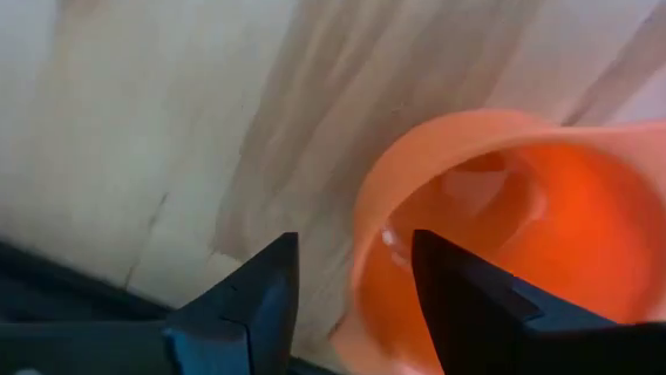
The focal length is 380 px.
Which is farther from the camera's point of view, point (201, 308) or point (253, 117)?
point (253, 117)

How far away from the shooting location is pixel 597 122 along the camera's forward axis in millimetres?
145

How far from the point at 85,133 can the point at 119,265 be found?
55 millimetres

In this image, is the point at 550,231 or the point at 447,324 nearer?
the point at 447,324

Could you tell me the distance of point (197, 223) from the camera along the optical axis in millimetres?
145

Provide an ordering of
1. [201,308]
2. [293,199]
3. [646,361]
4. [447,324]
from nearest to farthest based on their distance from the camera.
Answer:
1. [646,361]
2. [201,308]
3. [447,324]
4. [293,199]

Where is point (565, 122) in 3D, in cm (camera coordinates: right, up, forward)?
(8.7, 2.4, 14.3)

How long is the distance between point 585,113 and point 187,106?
0.472ft

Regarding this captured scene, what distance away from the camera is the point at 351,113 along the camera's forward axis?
0.132 metres

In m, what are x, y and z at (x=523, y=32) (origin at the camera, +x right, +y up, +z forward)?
(0.063, 0.051, 0.126)

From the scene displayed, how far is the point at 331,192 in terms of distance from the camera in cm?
14.6

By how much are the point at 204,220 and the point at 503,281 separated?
0.357ft

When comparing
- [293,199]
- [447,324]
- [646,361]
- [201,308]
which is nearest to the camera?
[646,361]

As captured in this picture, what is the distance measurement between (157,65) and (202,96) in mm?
17

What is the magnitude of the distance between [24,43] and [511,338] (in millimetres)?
150

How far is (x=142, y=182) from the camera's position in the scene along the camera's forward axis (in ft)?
0.443

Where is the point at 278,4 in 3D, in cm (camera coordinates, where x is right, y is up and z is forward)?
(-1.7, 5.6, 11.3)

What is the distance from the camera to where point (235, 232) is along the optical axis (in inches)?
5.86

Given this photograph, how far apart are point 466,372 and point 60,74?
14.0cm

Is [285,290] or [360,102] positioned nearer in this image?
[285,290]

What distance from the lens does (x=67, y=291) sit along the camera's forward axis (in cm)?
15.0

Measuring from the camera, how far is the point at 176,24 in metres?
0.113

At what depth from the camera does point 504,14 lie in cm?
12.3
